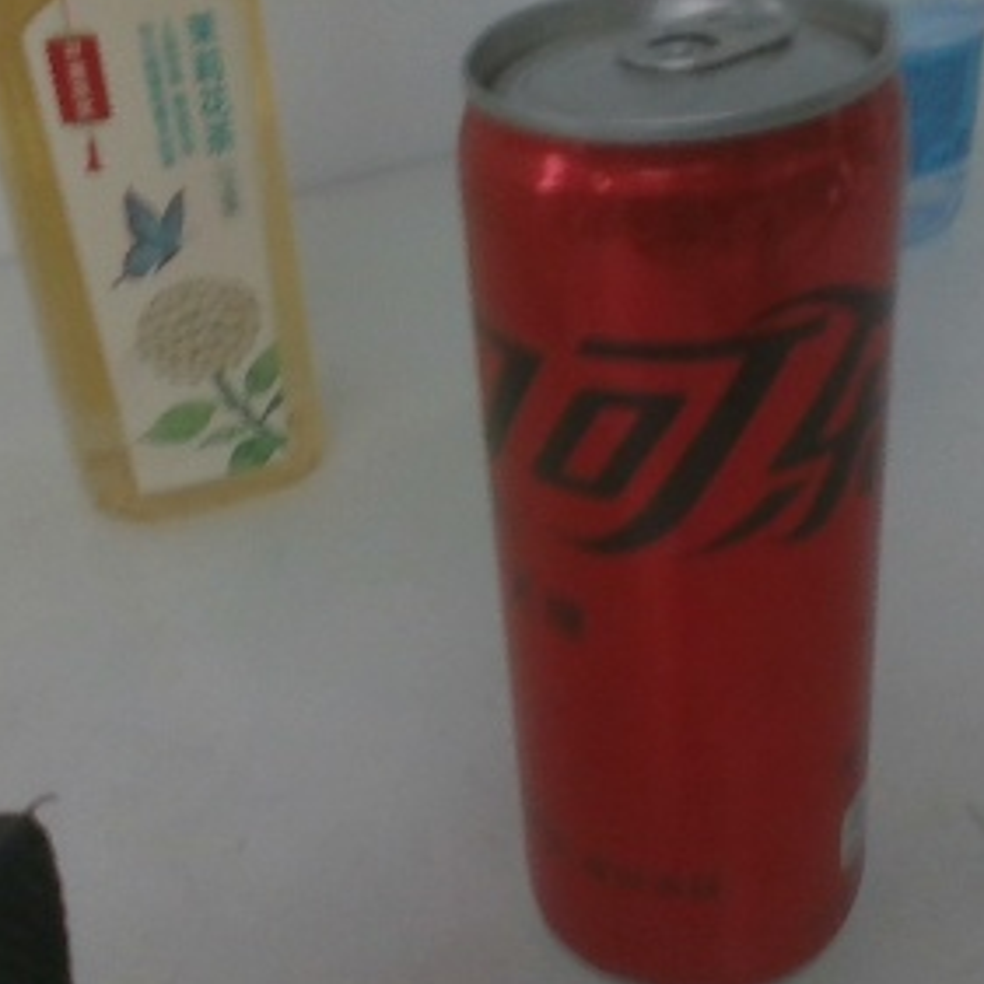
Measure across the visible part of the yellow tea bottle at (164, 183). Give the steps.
Actual size ≈ 5.8 cm
Edges: (16, 210), (282, 163)
Size in the image = √((282 − 16)² + (210 − 163)²) = 270 px
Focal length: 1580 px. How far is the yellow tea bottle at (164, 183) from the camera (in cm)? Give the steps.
Depth = focal length × actual size ÷ size in the image = 1580 × 5.8 ÷ 270 = 33.9 cm
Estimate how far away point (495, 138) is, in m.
0.185
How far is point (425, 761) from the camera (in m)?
0.313
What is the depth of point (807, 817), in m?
0.243
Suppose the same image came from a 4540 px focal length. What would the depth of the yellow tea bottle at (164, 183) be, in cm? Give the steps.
Depth = focal length × actual size ÷ size in the image = 4540 × 5.8 ÷ 270 = 97.5 cm
